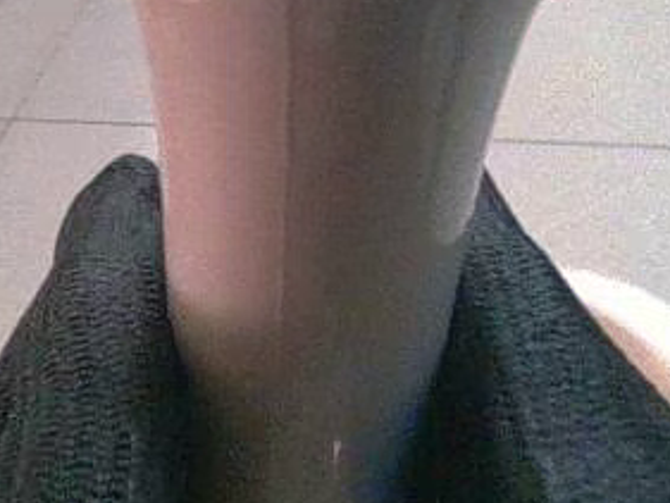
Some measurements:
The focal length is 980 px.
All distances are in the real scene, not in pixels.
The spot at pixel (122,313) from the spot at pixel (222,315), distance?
0.4 inches

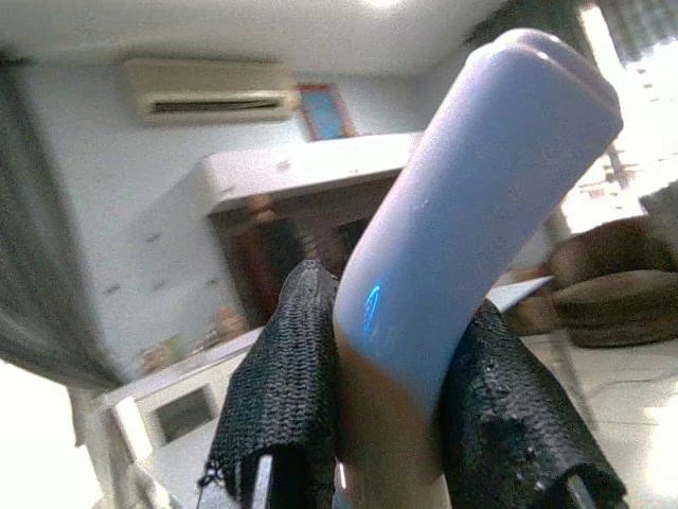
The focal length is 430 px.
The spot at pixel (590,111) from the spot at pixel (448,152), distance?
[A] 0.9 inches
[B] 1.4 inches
A

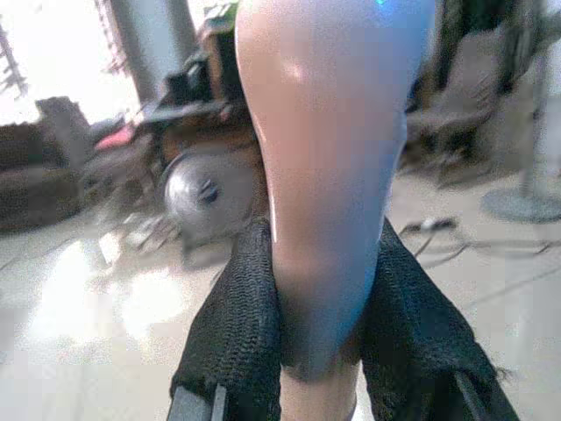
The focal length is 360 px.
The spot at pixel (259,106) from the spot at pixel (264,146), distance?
0.3 inches

